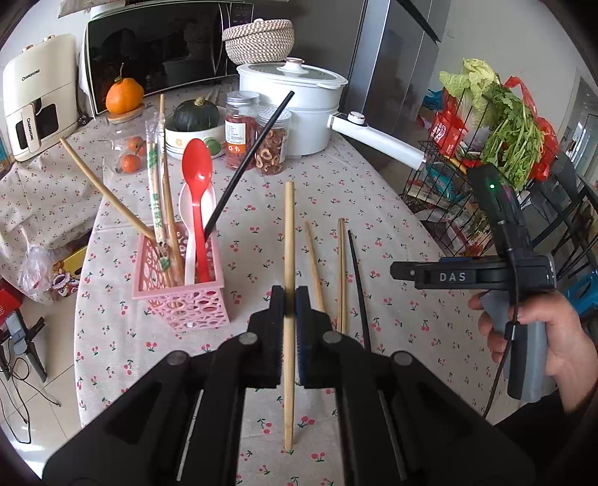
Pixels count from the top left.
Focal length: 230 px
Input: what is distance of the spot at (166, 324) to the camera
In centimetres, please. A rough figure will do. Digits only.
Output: 22
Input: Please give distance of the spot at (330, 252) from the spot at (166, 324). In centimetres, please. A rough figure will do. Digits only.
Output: 24
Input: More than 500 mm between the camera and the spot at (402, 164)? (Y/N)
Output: Y
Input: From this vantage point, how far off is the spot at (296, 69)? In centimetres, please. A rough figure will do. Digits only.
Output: 38
